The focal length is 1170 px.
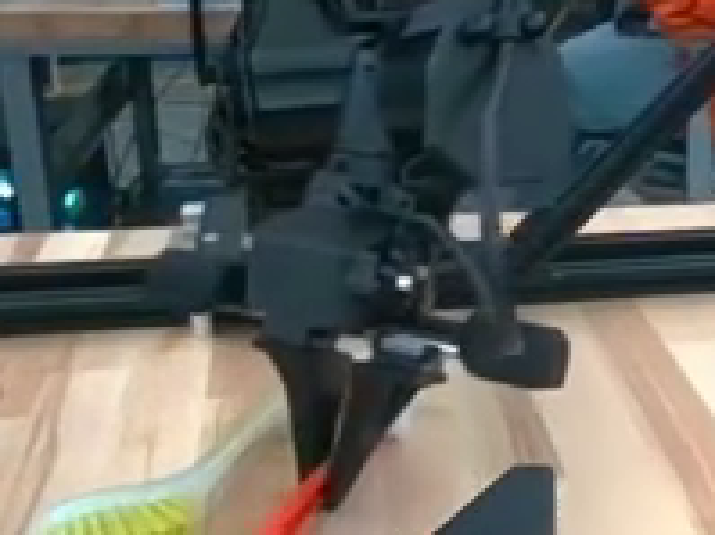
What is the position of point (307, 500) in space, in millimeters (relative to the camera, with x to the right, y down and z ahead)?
(-20, 102, 515)

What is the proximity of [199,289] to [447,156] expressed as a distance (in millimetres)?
151

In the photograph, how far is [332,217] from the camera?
1.518ft

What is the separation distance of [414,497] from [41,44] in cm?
159.7

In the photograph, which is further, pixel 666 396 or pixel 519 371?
pixel 666 396

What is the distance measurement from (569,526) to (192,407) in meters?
0.22

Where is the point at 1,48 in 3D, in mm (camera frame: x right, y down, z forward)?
(-547, -343, 1990)

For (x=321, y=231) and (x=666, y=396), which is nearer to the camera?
(x=321, y=231)

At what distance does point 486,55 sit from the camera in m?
0.45

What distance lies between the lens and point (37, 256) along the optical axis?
84.5cm

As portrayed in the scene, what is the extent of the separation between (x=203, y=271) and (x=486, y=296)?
0.14 meters

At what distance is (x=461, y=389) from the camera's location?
638 millimetres

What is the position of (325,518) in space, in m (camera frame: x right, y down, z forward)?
(-0.013, 0.113, 0.528)

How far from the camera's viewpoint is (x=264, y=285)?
46.2 centimetres

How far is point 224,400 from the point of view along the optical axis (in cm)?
64.3

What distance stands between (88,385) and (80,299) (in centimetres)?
8.7

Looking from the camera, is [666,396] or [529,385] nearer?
[529,385]

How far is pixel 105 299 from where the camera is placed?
2.442 feet

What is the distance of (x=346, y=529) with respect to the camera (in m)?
0.52

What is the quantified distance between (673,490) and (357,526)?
14.7 centimetres

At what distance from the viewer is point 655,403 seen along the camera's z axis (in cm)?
60.6
